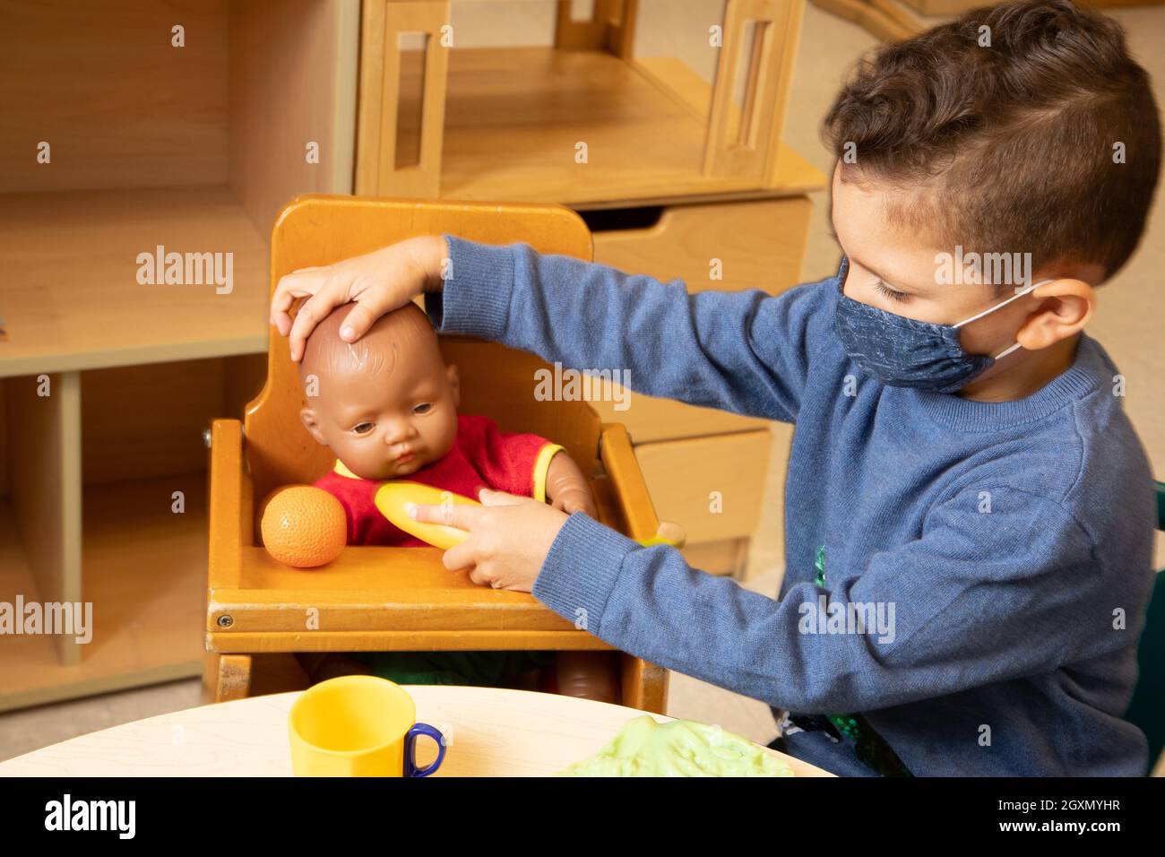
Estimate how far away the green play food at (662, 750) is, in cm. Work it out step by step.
Edges: (560, 773), (794, 772)
Actual size ≈ 14.7 cm
Size in pixels = √((794 - 560)² + (773 - 772)²) = 234 px
Focal length ≈ 1360 px
Depth = focal length · actual size / size in pixels = 1360 · 14.7 / 234 = 85.4 cm
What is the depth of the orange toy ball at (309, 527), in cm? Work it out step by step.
Edges: (259, 527), (347, 527)
Actual size ≈ 7.4 cm
Size in pixels = 347 - 259 = 88 px
Depth = focal length · actual size / size in pixels = 1360 · 7.4 / 88 = 114.4 cm
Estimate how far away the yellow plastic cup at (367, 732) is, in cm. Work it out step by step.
Edges: (288, 736), (445, 736)
Actual size ≈ 9.6 cm
Size in pixels = 445 - 288 = 157 px
Depth = focal length · actual size / size in pixels = 1360 · 9.6 / 157 = 83.2 cm
